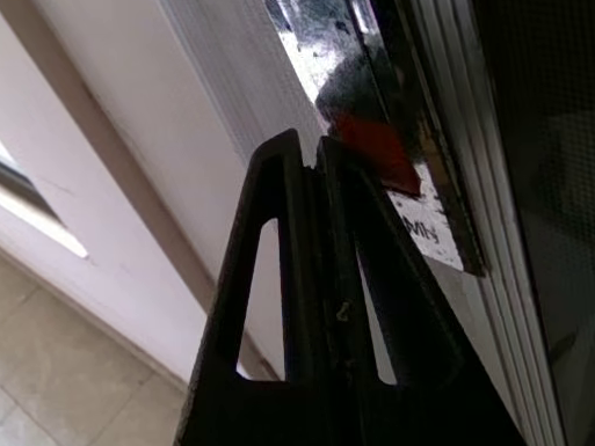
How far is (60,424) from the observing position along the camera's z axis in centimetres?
195.1

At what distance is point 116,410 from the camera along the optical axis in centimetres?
191.6

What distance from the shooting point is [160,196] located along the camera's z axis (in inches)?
40.45

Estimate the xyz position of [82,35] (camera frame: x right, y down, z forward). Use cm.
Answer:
(-23.1, -20.2, 77.9)

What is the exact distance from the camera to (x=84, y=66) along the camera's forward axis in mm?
849

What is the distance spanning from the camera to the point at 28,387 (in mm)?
2075

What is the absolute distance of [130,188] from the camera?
3.304 feet

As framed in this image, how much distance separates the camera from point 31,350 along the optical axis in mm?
2158

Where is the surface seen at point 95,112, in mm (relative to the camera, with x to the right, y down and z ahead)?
(-255, -139, 919)

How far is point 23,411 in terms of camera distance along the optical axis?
2.022 m

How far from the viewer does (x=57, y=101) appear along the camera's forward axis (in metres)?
0.892

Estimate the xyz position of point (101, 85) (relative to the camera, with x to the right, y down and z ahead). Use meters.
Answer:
(-0.230, -0.161, 0.852)
